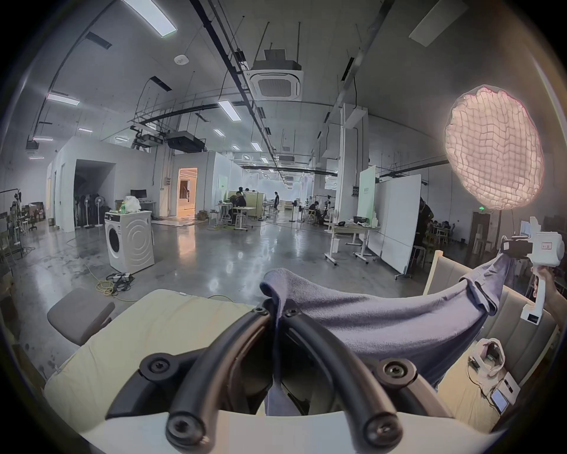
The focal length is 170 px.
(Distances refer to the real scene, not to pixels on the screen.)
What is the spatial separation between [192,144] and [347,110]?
606.4cm

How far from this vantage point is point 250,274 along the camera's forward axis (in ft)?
7.974

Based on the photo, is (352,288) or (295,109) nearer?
(352,288)

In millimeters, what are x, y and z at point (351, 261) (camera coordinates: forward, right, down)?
(3235, 1395, 692)

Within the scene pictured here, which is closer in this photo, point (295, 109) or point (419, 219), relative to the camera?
point (419, 219)

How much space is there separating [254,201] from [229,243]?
3.260 meters

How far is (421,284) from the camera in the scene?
2.113 meters

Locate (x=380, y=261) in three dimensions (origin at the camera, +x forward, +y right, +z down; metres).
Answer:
(3.266, 2.132, 0.741)

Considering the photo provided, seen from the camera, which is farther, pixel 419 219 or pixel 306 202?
pixel 306 202

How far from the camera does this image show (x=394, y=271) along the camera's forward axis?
271.7 cm

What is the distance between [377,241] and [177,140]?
24.581 ft

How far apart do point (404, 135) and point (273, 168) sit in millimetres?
6069

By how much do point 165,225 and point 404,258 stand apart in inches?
270.57

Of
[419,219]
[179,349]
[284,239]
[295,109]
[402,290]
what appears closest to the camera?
[179,349]

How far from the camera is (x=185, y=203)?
671.5cm

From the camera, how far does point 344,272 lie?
8.814 ft

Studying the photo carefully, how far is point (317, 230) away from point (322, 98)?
16.435 ft

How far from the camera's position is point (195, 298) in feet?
2.918

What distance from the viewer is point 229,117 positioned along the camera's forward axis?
3941 mm

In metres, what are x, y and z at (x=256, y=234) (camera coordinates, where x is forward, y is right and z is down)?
(5.041, -0.817, 0.213)

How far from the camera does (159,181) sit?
18.503 feet

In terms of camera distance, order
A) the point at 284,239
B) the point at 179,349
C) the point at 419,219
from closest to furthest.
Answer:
the point at 179,349, the point at 419,219, the point at 284,239

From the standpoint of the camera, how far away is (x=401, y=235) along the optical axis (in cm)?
262.8
